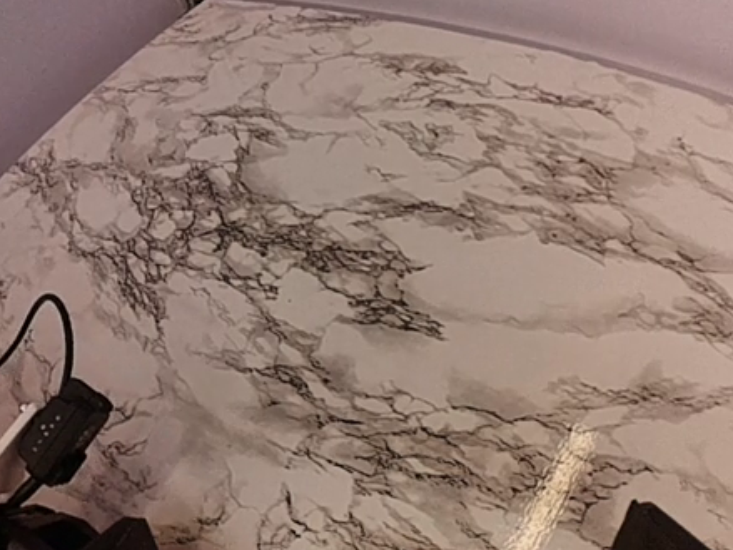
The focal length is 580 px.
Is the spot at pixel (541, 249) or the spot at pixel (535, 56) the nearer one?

the spot at pixel (541, 249)

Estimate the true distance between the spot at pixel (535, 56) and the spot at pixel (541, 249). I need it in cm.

23.7 cm

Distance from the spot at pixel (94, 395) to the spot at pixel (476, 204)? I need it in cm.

28.8 cm

